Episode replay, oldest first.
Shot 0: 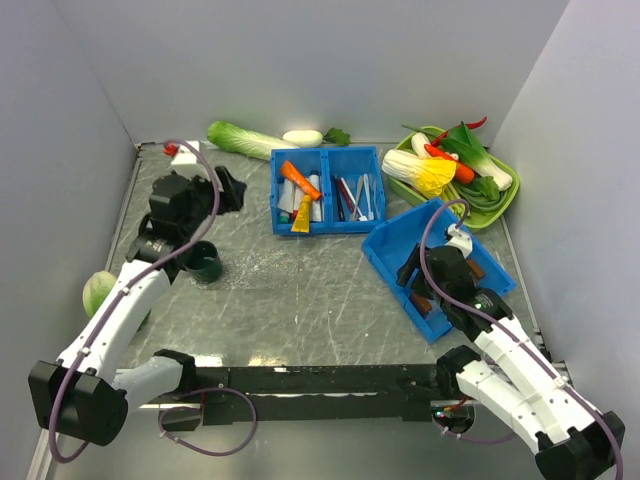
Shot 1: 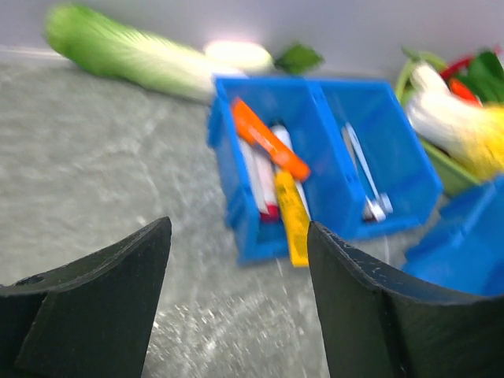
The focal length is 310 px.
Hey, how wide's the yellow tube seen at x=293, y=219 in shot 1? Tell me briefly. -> 3.5 centimetres, roughly.
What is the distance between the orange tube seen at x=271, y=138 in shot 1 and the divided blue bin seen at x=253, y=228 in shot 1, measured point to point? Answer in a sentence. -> That's roughly 16.2 centimetres.
